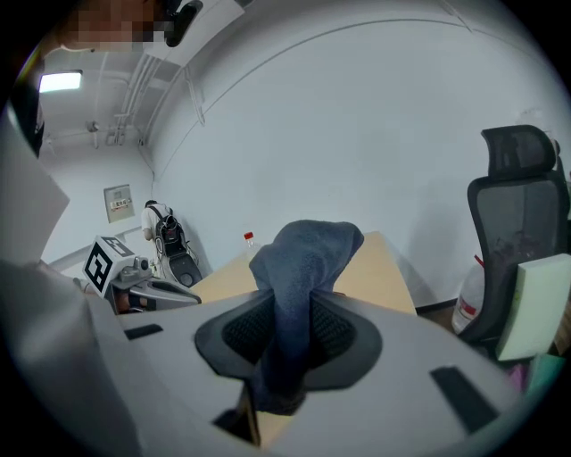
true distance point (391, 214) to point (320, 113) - 72 cm
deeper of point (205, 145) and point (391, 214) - Point (205, 145)
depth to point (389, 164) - 59 cm
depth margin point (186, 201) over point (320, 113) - 78 cm
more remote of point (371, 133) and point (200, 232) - Point (200, 232)
